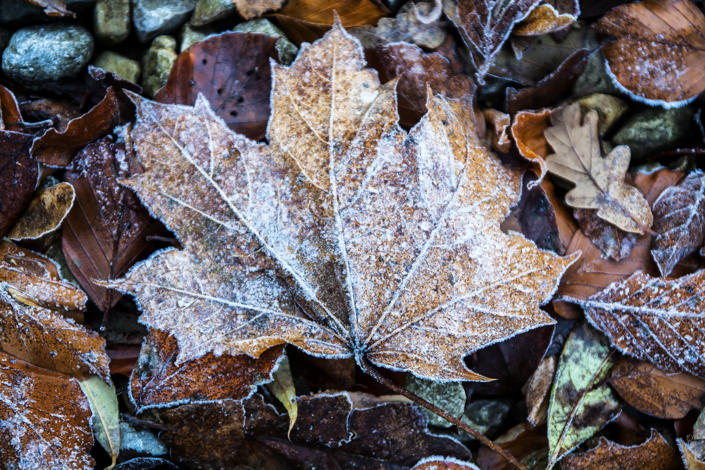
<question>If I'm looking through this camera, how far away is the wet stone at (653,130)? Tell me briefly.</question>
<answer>Around 0.172 meters.</answer>
